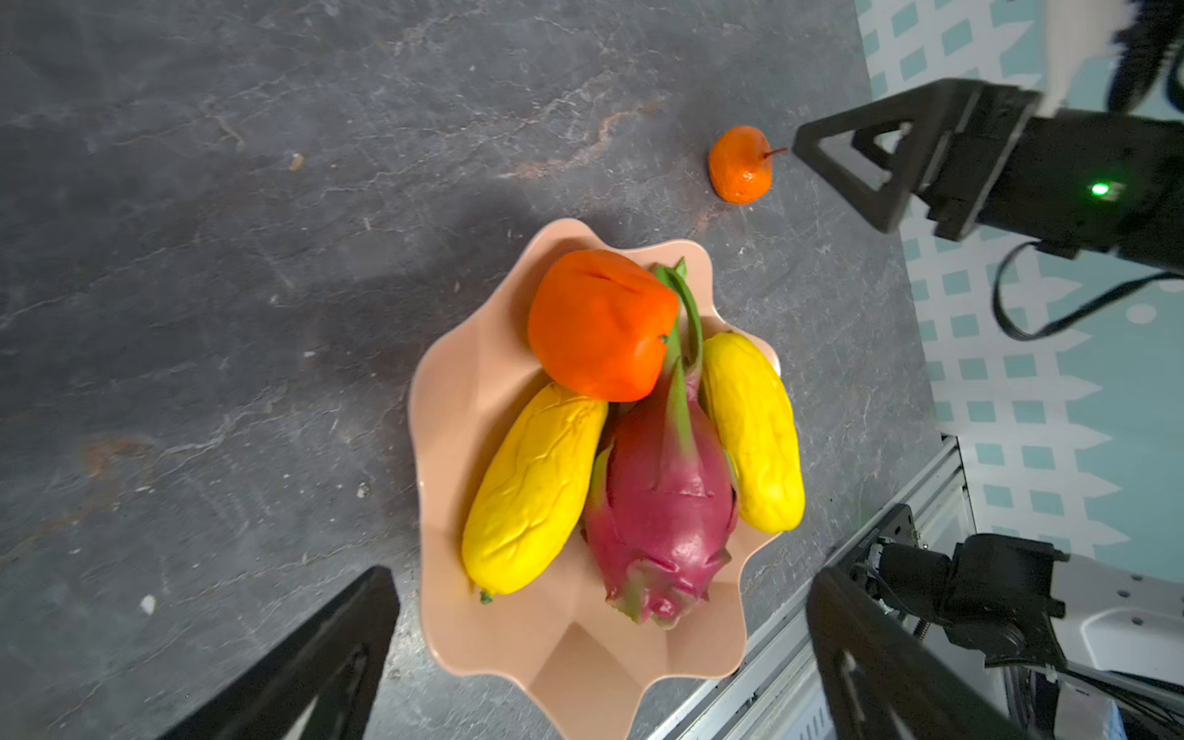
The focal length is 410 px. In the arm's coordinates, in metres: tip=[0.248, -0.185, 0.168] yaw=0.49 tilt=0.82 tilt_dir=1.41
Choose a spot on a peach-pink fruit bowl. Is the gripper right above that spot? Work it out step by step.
Peach-pink fruit bowl: at (549, 638)
Going straight down, the gripper lands at: (454, 512)
Gap right in the picture ≈ 0.052 m
Gap up in the picture ≈ -0.065 m
Picture right, in the arm's axes = (cos(yaw), sin(yaw)) = (cos(0.49), sin(0.49)) = (0.882, 0.471)
Picture up, in the arm's axes = (-sin(yaw), cos(yaw)) = (-0.471, 0.882)
Move = gap right * picture right + gap up * picture up = 0.052 * (0.882, 0.471) + (-0.065) * (-0.471, 0.882) = (0.076, -0.033) m
Goal = tip + move = (0.248, -0.185) + (0.076, -0.033) = (0.324, -0.218) m
Length of the move = sqrt(0.076^2 + (-0.033)^2) = 0.083 m
Lined up (within 0.02 m)? 0.083 >= 0.02, so no
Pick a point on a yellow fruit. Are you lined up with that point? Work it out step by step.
Yellow fruit: at (746, 399)
Going straight down, the gripper lands at: (454, 512)
Gap right in the picture ≈ 0.160 m
Gap up in the picture ≈ 0.052 m
Picture right, in the arm's axes = (cos(yaw), sin(yaw)) = (cos(0.49), sin(0.49)) = (0.882, 0.471)
Picture up, in the arm's axes = (-sin(yaw), cos(yaw)) = (-0.471, 0.882)
Move = gap right * picture right + gap up * picture up = 0.160 * (0.882, 0.471) + 0.052 * (-0.471, 0.882) = (0.117, 0.121) m
Goal = tip + move = (0.248, -0.185) + (0.117, 0.121) = (0.365, -0.064) m
Length of the move = sqrt(0.117^2 + 0.121^2) = 0.168 m
Lined up (within 0.02 m)? 0.168 >= 0.02, so no
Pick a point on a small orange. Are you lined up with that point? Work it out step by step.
Small orange: at (742, 152)
Going straight down, the gripper lands at: (454, 512)
Gap right in the picture ≈ 0.227 m
Gap up in the picture ≈ 0.252 m
Picture right, in the arm's axes = (cos(yaw), sin(yaw)) = (cos(0.49), sin(0.49)) = (0.882, 0.471)
Picture up, in the arm's axes = (-sin(yaw), cos(yaw)) = (-0.471, 0.882)
Move = gap right * picture right + gap up * picture up = 0.227 * (0.882, 0.471) + 0.252 * (-0.471, 0.882) = (0.082, 0.329) m
Goal = tip + move = (0.248, -0.185) + (0.082, 0.329) = (0.330, 0.144) m
Length of the move = sqrt(0.082^2 + 0.329^2) = 0.339 m
Lined up (within 0.02 m)? 0.339 >= 0.02, so no
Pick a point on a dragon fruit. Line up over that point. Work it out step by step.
Dragon fruit: at (660, 510)
Going straight down, the gripper lands at: (454, 512)
Gap right in the picture ≈ 0.089 m
Gap up in the picture ≈ -0.002 m
Picture right, in the arm's axes = (cos(yaw), sin(yaw)) = (cos(0.49), sin(0.49)) = (0.882, 0.471)
Picture up, in the arm's axes = (-sin(yaw), cos(yaw)) = (-0.471, 0.882)
Move = gap right * picture right + gap up * picture up = 0.089 * (0.882, 0.471) + (-0.002) * (-0.471, 0.882) = (0.079, 0.040) m
Goal = tip + move = (0.248, -0.185) + (0.079, 0.040) = (0.327, -0.145) m
Length of the move = sqrt(0.079^2 + 0.040^2) = 0.089 m
Lined up to begin with (within 0.02 m)? 0.089 >= 0.02, so no
